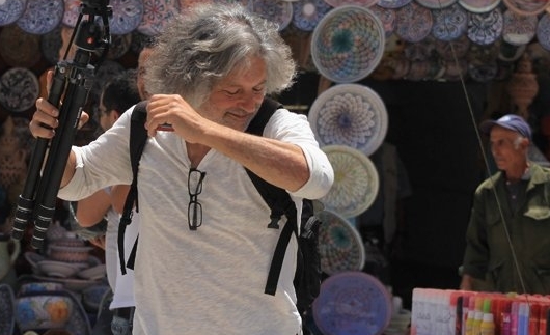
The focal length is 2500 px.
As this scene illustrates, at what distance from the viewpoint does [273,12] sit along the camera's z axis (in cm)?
1339

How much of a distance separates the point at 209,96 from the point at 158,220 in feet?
1.04

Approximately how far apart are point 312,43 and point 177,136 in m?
7.44

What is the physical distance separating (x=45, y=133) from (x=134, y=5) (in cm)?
754

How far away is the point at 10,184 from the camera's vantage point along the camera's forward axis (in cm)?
1497

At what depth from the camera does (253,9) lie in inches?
526

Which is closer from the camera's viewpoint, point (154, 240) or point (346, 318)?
point (154, 240)

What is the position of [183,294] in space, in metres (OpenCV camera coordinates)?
(-0.21, 0.29, 5.77)

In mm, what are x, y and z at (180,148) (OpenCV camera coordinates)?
(-227, -45, 5984)

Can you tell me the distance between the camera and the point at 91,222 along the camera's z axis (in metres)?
7.92

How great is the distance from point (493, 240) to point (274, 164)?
729 centimetres

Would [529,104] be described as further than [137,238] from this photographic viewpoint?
Yes

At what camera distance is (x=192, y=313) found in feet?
18.8

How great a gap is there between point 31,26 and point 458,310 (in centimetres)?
488

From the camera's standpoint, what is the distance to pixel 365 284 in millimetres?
13708

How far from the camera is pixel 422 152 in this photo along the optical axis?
657 inches

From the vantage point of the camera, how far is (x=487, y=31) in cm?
1402

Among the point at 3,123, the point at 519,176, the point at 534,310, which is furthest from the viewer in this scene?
the point at 3,123

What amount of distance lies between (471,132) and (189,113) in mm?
11080

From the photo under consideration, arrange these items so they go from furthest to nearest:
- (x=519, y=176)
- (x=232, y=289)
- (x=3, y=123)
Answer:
(x=3, y=123)
(x=519, y=176)
(x=232, y=289)

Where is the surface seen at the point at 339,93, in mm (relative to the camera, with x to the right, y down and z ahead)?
(346, -393, 13344)

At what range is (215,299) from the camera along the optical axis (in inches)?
225

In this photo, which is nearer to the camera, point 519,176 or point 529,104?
point 519,176
